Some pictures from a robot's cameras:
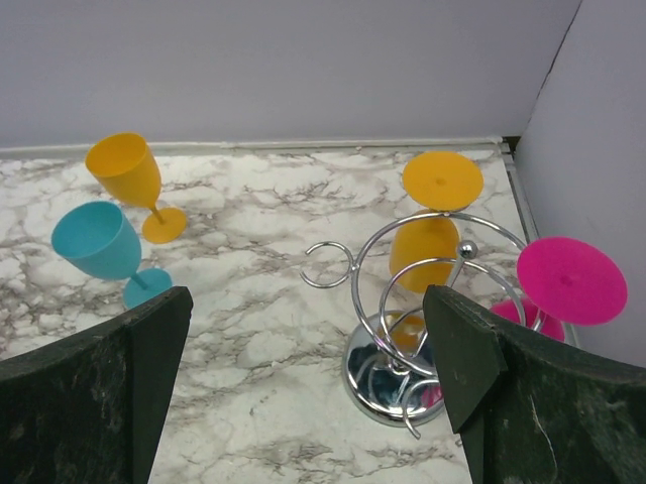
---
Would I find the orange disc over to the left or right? right
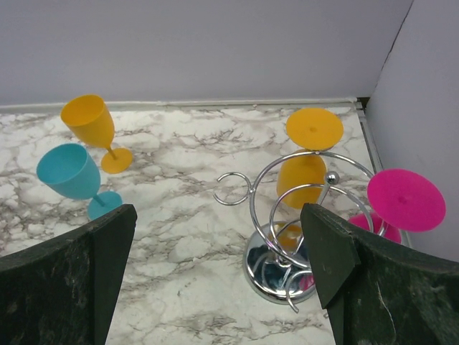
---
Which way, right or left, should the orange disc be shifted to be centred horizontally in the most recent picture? left
